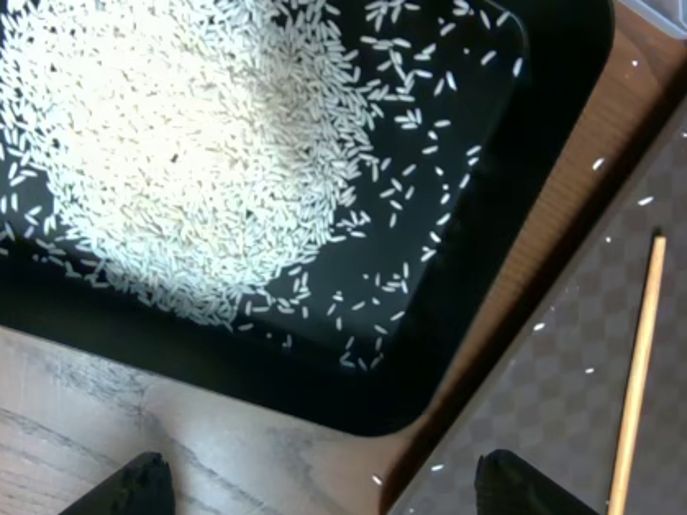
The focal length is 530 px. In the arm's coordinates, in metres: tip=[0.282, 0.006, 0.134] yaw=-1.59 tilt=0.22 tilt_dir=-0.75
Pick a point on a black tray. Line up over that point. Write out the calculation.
Black tray: pixel (510, 112)
Spot straight below the gripper: (269, 274)
Offset right in the image ≈ 0.101 m
Offset up in the image ≈ 0.069 m
Image right, in the arm's axes = (cos(yaw), sin(yaw)) = (cos(-1.59), sin(-1.59)) = (-0.019, -1.000)
Image up, in the arm's axes = (-sin(yaw), cos(yaw)) = (1.000, -0.019)
Move = offset right × image right + offset up × image up = 0.101 × (-0.019, -1.000) + 0.069 × (1.000, -0.019) = (0.067, -0.102) m
Target = tip + move = (0.282, 0.006) + (0.067, -0.102) = (0.349, -0.096) m
Distance to move = √(0.067² + (-0.102)²) = 0.122 m
Already lined up (within 0.02 m)? 0.122 ≥ 0.02, so no
